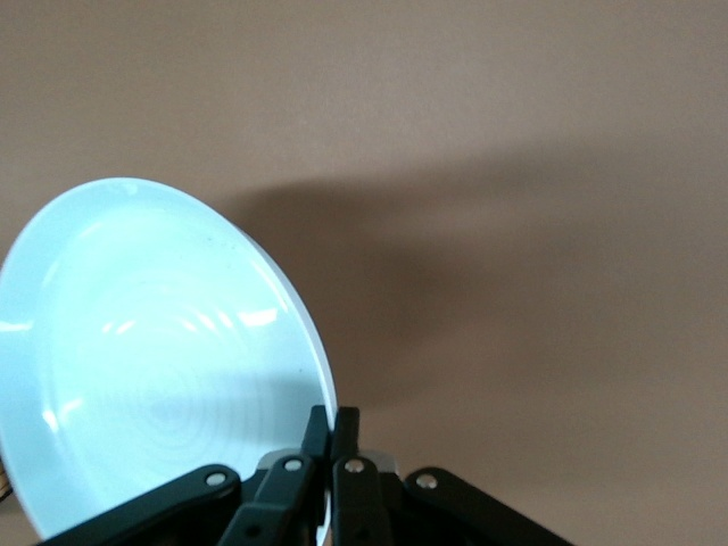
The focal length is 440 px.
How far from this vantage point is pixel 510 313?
336 millimetres

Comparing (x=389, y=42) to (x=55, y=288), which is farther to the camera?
(x=389, y=42)

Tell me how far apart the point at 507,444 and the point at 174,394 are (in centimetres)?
28.8

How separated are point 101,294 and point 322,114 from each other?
0.635 feet

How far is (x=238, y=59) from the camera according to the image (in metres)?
0.305

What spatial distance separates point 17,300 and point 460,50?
282 mm

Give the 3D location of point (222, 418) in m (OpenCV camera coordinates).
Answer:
(-0.058, 0.057, 0.175)

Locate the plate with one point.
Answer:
(148,364)

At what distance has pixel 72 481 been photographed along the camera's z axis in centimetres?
19.0

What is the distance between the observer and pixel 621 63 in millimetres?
281

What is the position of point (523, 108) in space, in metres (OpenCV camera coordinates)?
(0.105, -0.112, 0.294)

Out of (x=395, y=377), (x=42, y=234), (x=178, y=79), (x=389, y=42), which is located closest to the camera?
(x=42, y=234)

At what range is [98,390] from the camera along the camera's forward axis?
0.616 ft

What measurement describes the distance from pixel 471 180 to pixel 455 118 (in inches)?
1.71

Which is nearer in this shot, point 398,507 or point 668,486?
point 398,507

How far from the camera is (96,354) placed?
186 mm

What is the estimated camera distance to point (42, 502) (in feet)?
0.610

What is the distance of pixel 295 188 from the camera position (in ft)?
1.069
